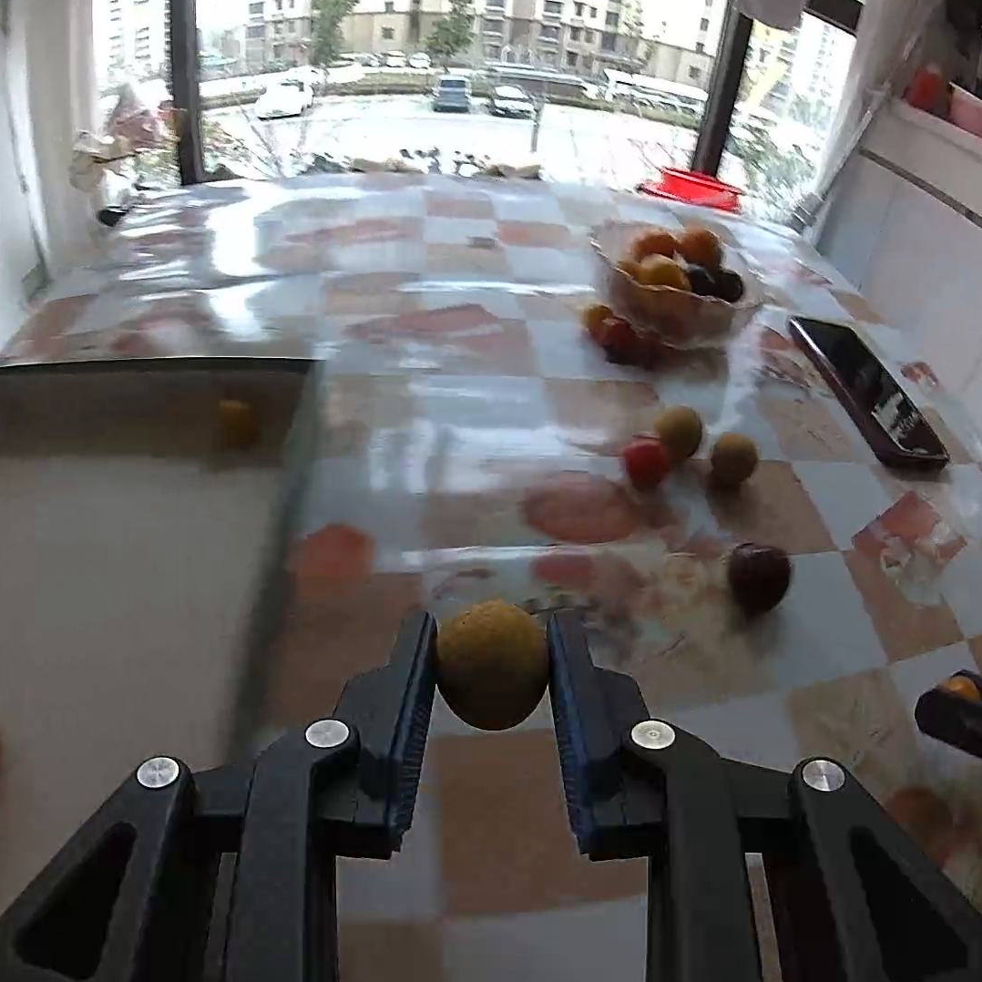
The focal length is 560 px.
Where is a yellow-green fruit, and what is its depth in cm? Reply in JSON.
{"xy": [493, 663], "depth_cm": 10.4}
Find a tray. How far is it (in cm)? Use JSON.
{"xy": [291, 490], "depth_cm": 19.1}
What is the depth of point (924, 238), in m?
1.161
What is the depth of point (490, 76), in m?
2.142
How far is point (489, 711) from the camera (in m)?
0.104
